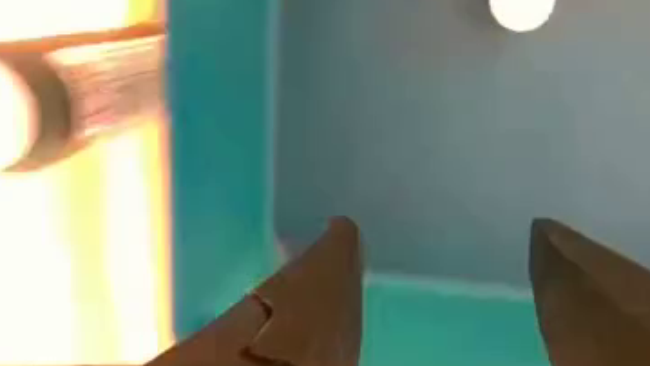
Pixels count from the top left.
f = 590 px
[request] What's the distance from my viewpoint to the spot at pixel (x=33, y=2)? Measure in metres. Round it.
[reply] 0.22 m
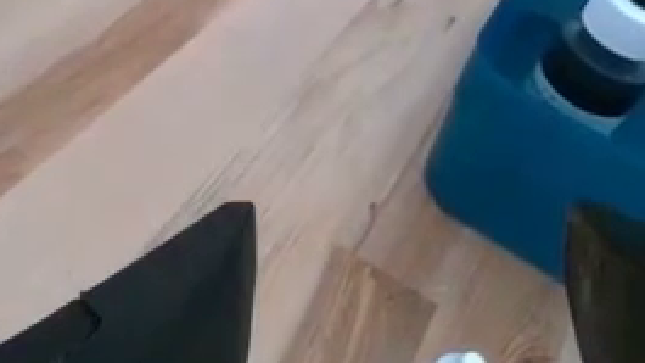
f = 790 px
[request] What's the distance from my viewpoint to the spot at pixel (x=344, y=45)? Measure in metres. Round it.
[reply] 0.34 m
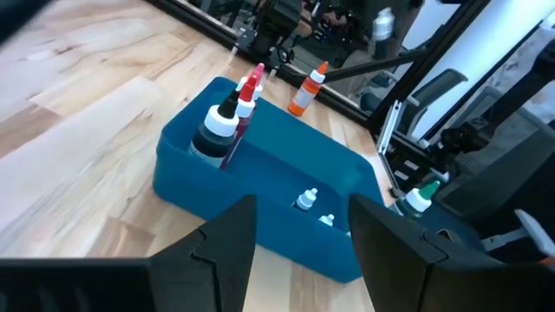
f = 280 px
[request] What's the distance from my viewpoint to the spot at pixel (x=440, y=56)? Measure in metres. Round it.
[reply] 0.67 m
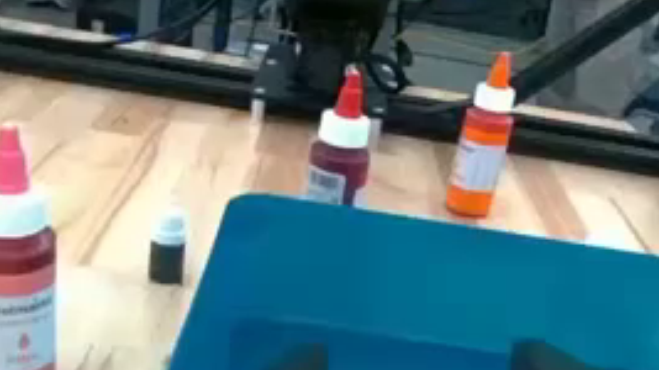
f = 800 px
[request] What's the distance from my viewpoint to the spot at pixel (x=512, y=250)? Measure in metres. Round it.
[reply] 0.41 m
